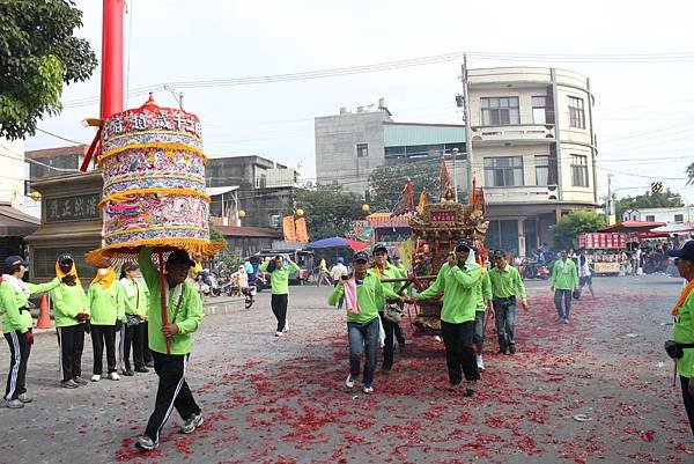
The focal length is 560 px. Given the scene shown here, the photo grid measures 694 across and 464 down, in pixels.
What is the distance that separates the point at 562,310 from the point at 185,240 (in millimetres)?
11667

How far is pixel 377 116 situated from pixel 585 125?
1482 cm

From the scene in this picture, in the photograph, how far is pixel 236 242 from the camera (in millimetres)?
37750

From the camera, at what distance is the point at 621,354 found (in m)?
9.40

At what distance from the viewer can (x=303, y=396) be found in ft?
23.7

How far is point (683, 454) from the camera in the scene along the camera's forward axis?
4832 mm

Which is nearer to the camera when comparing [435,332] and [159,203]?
[159,203]

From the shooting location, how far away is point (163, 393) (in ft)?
17.5

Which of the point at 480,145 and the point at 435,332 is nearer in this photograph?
the point at 435,332

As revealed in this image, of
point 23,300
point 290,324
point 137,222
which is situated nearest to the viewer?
point 137,222

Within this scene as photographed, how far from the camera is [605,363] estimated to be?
870 centimetres

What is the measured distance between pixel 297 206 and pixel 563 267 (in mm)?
25206

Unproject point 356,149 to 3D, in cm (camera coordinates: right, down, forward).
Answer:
(77, -640, 4353)

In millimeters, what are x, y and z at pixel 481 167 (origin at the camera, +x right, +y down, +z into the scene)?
(8466, -4070, 35094)

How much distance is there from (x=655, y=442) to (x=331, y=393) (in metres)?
3.71

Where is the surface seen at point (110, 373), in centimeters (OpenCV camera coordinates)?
(-359, 214, 848)

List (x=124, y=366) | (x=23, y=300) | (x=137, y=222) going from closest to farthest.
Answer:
(x=137, y=222)
(x=23, y=300)
(x=124, y=366)

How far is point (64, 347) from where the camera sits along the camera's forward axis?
7852mm

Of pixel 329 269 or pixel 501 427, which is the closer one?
pixel 501 427

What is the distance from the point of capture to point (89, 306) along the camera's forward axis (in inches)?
324

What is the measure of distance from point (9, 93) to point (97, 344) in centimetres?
379

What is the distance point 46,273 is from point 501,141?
2708 cm

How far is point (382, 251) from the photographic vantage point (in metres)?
9.00
